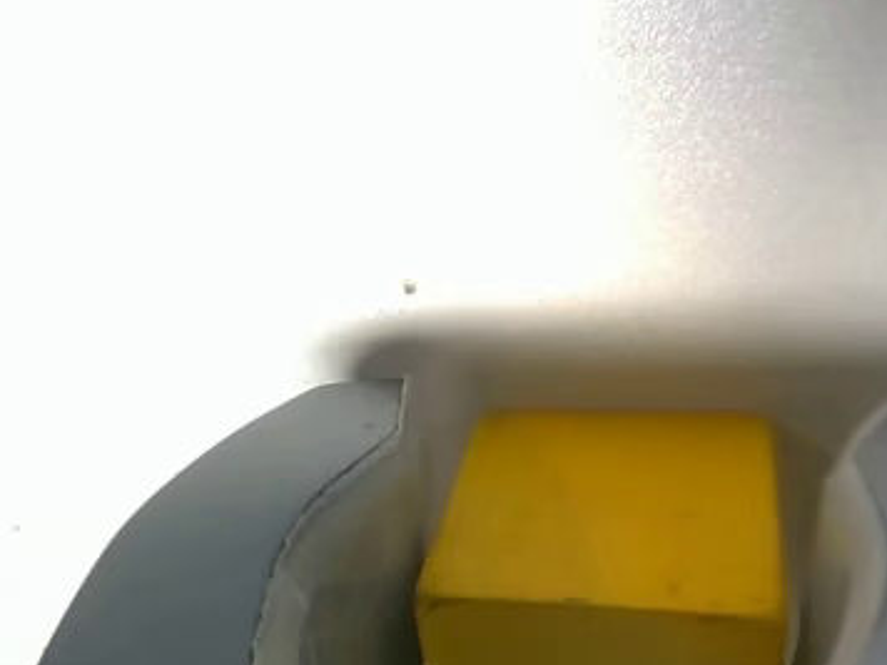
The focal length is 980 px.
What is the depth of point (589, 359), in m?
0.13
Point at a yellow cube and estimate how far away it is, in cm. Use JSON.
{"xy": [604, 621], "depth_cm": 10.6}
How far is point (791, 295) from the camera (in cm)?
12.0
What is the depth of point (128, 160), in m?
0.13
